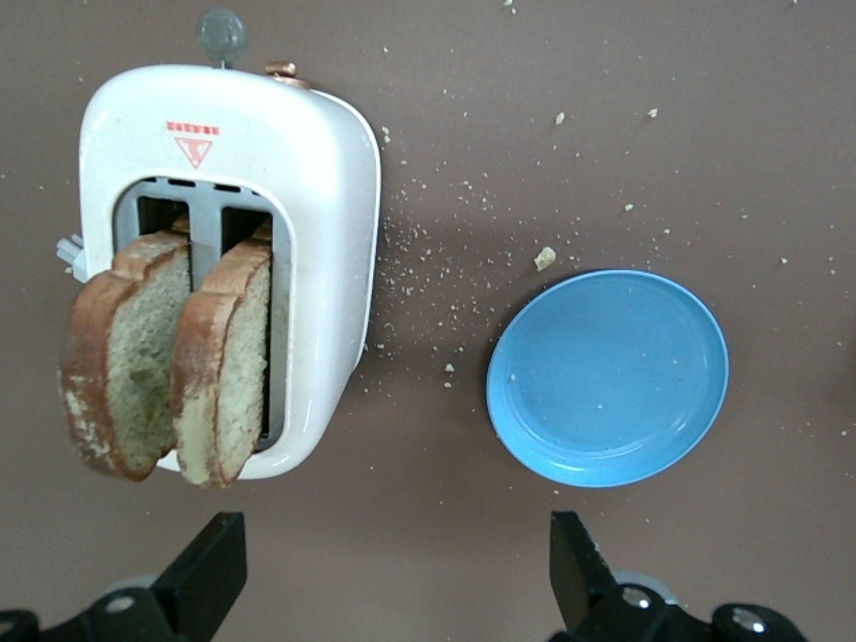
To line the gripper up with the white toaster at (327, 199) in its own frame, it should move 0.04 metres left and 0.12 metres up.
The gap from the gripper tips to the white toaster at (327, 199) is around 0.16 metres.
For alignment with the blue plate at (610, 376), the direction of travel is right.
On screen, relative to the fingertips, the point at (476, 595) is lower.
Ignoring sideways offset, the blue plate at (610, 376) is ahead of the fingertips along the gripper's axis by 0.28 metres.
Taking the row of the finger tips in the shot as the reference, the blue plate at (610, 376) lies above it.
